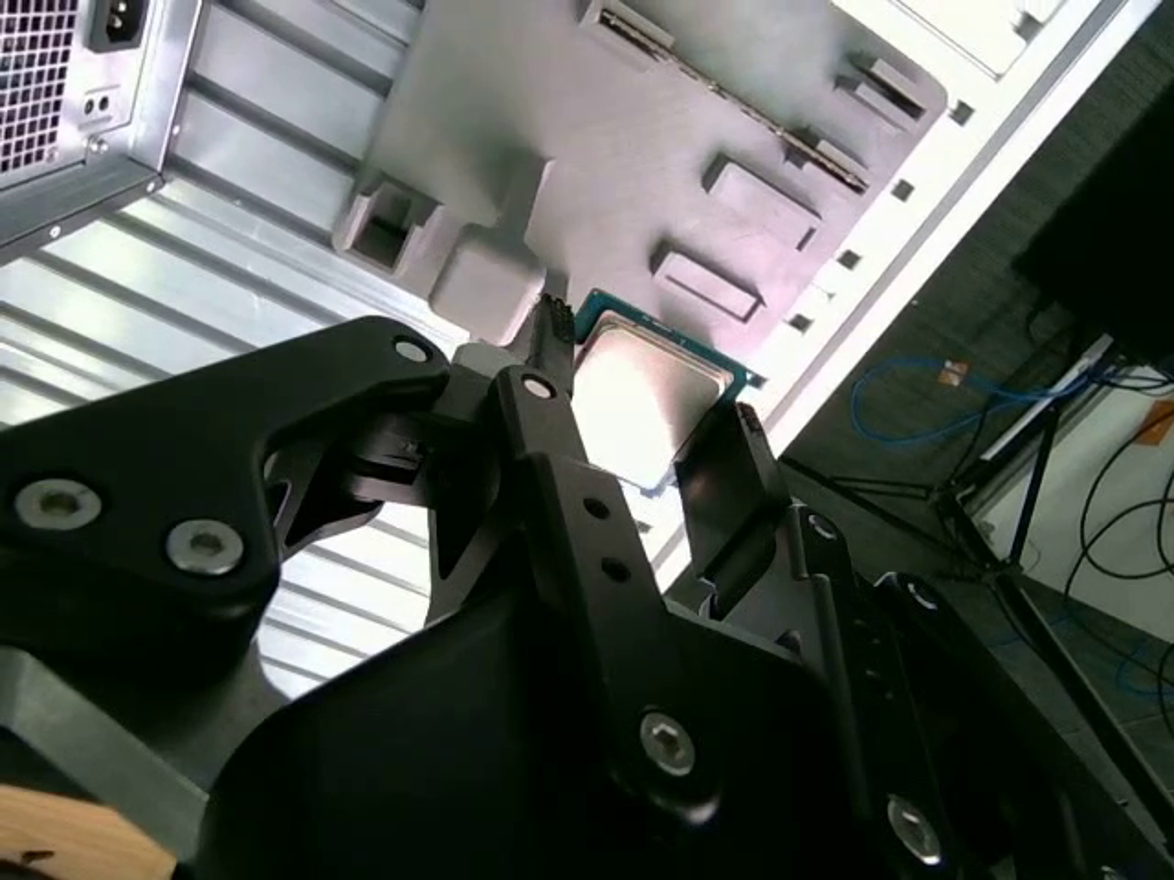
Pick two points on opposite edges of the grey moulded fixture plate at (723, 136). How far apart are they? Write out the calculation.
Physical span ≈ 24.0 cm
Edges: (373, 146), (886, 188)
Span in pixels = √((886 - 373)² + (188 - 146)²) = 515 px
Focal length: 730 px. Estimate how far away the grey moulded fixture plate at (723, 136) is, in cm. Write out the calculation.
Depth = focal length · physical span / span in pixels = 730 · 24.0 / 515 = 34.0 cm
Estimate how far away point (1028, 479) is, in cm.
129.7
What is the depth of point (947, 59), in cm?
31.7
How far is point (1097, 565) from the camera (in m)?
1.431
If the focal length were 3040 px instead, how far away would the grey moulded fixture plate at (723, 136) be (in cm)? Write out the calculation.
Depth = focal length · physical span / span in pixels = 3040 · 24.0 / 515 = 141.7 cm
